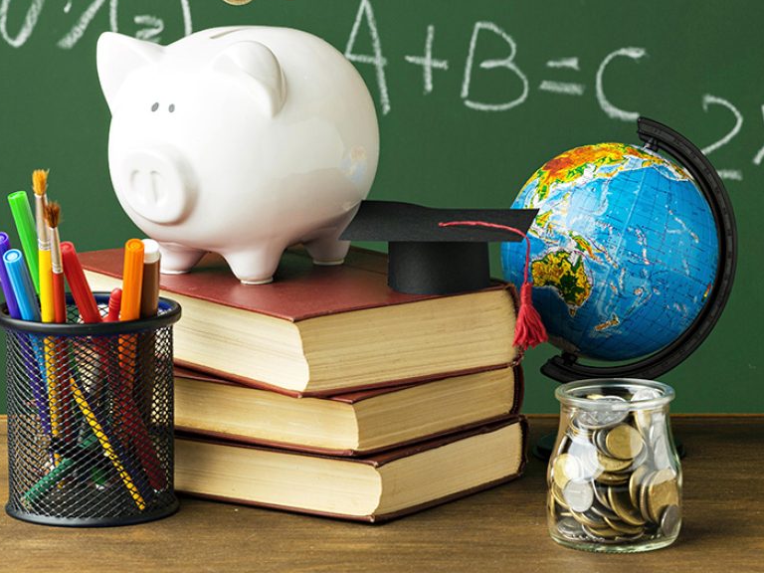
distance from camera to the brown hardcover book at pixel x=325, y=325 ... 0.819 m
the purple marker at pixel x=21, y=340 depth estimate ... 0.829 m
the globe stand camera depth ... 0.945 m
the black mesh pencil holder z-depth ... 0.816 m
